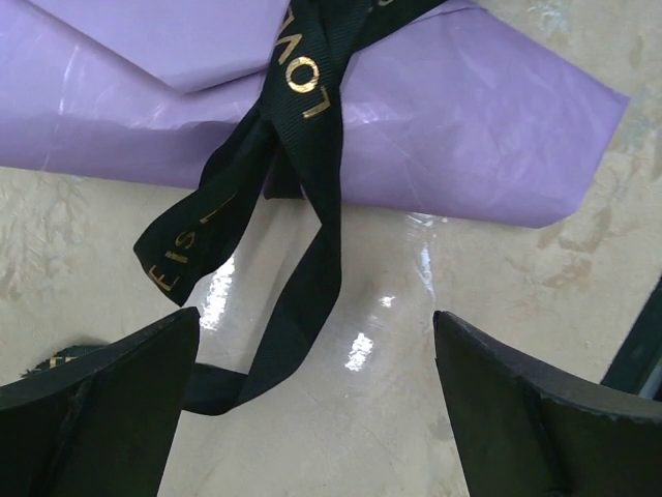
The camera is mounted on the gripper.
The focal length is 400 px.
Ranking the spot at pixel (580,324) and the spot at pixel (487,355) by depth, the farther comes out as the spot at pixel (580,324).
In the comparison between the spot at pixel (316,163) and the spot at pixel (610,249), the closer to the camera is the spot at pixel (316,163).
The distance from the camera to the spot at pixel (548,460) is 7 cm.
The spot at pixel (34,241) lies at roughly 19 cm from the camera.
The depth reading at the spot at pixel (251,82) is 13 cm.
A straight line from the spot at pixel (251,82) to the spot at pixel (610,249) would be 19 cm long.
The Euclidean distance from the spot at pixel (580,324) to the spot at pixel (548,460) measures 17 cm.
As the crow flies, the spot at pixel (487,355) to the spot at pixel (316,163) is 8 cm.
